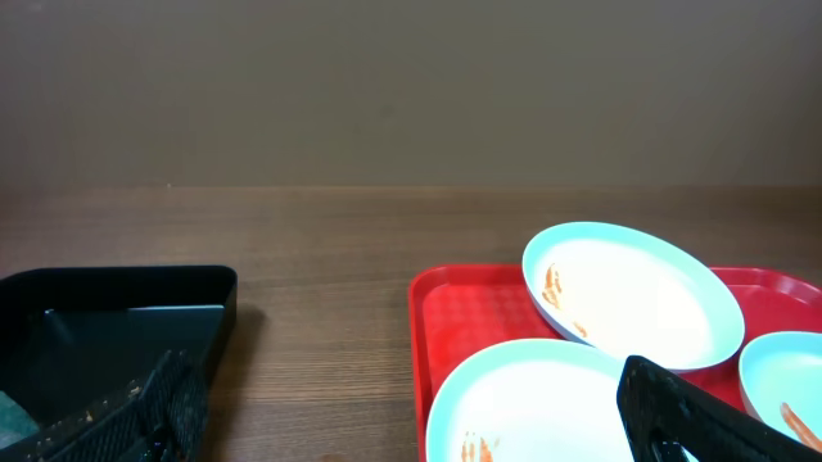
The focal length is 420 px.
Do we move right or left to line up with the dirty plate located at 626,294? For the dirty plate located at 626,294, it's right.
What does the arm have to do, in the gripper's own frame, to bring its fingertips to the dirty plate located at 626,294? Shift 20.8 cm to the right, 16.0 cm down and 26.6 cm forward.
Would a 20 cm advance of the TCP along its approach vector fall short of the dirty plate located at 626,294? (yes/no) Yes
